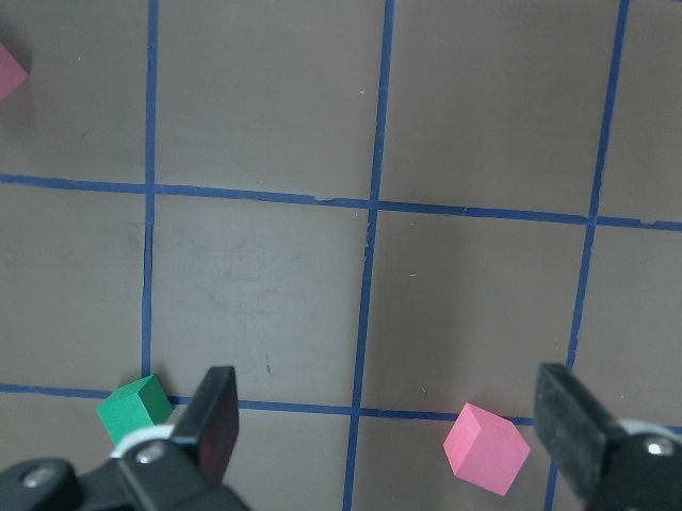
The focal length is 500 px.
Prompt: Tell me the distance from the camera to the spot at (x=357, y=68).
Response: 51cm.

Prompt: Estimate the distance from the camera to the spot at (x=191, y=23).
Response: 50cm.

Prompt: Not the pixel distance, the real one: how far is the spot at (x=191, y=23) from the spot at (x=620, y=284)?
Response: 54cm.

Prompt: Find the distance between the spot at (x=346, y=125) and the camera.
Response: 52cm.

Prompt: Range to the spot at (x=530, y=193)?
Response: 54cm.

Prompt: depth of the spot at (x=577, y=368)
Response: 57cm.

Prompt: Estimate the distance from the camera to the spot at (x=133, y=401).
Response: 51cm.

